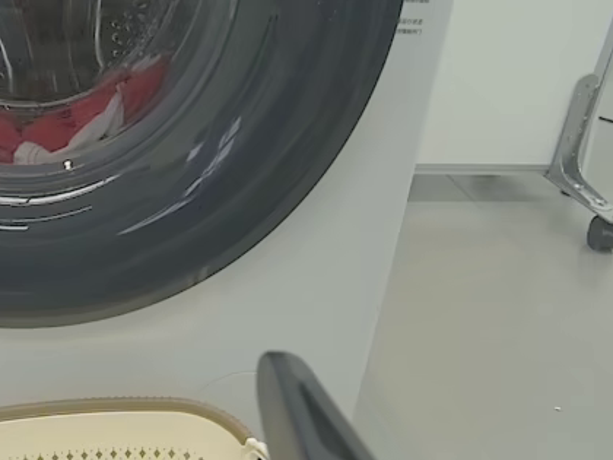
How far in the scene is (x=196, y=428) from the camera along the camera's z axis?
0.525m

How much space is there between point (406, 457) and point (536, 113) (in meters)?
0.689

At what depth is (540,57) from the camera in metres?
1.164

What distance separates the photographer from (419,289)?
3.285 feet

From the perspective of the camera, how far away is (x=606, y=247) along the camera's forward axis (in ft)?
3.873

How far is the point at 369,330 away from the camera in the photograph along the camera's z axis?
59.1 cm

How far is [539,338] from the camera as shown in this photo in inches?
37.13

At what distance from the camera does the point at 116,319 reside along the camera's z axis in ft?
1.699

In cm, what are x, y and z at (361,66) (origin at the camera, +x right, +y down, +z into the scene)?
(3.0, -9.3, 43.5)

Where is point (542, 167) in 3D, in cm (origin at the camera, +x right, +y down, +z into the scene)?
(37.3, -9.7, 128.0)

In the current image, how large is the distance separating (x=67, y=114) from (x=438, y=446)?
48.8 cm

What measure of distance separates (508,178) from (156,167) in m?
1.010

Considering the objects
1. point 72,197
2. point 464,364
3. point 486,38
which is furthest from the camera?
point 486,38

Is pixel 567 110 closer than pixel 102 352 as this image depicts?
No

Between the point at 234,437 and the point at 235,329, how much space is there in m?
0.085

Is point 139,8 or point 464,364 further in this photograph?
point 464,364

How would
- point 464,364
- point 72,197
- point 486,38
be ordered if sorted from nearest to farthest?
point 72,197
point 464,364
point 486,38

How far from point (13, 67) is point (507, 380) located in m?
0.636

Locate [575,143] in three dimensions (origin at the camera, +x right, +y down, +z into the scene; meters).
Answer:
(0.414, -0.131, 1.254)

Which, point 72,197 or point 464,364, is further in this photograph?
point 464,364

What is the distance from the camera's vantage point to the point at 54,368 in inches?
20.65

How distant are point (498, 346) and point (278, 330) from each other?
42.9 cm

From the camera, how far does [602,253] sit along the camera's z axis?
1170 mm
